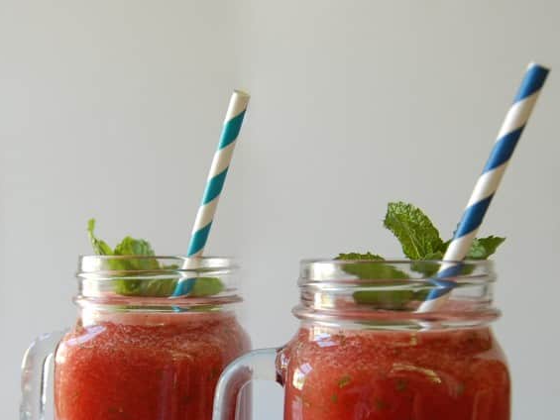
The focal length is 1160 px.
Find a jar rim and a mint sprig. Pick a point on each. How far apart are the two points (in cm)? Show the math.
Jar rim: at (396, 292), depth ≈ 38.4 cm
Mint sprig: at (413, 249), depth ≈ 41.2 cm
Gap in the image plane ≈ 1.9 cm
Depth gap = 41.2 - 38.4 = 2.8 cm
Total distance = √(gap in the image plane² + depth gap²) = √(1.9² + 2.8²) = 3.4 cm
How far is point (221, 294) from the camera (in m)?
0.452
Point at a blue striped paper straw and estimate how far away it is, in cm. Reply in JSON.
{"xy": [487, 184], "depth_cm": 37.8}
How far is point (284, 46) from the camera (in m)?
0.586
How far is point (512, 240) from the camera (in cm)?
56.0
